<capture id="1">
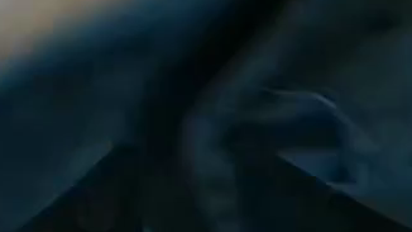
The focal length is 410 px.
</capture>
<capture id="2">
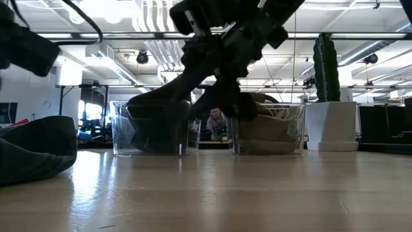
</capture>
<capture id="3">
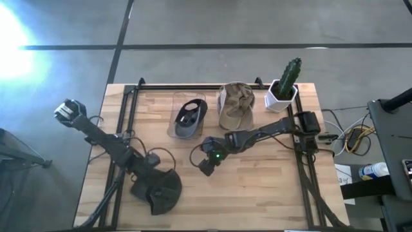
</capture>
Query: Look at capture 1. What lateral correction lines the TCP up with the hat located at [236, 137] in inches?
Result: 0.8 inches right
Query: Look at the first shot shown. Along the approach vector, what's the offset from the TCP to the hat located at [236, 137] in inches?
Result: 1.9 inches
